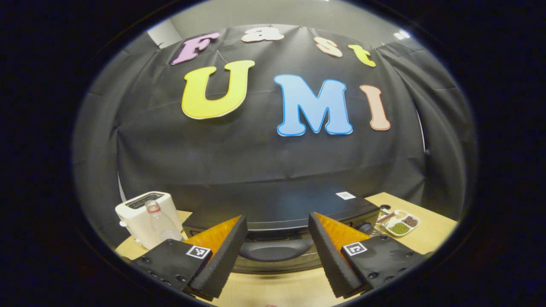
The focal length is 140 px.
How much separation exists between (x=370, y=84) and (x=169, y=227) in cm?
124.6

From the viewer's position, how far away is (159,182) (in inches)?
18.17

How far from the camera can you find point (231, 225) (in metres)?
0.118

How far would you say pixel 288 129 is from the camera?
20.21 inches

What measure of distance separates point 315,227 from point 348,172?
0.532m

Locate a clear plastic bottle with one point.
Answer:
[160,222]

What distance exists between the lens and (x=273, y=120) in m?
0.507

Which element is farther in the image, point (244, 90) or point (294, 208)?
point (244, 90)

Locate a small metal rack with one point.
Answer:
(375, 230)

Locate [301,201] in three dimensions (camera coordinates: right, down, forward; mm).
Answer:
(57, 102, 259)

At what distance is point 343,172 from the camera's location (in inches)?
21.53

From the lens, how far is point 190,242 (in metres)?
0.072

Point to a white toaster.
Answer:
(143,215)

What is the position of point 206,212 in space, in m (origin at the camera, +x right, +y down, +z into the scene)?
(-0.125, 0.119, 0.213)

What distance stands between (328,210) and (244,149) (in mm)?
385

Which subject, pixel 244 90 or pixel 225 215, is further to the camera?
pixel 244 90

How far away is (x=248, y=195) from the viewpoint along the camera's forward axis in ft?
1.015

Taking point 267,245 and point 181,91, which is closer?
point 267,245

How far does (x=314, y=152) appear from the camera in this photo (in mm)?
529

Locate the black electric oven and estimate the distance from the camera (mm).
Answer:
(282, 209), 231 mm
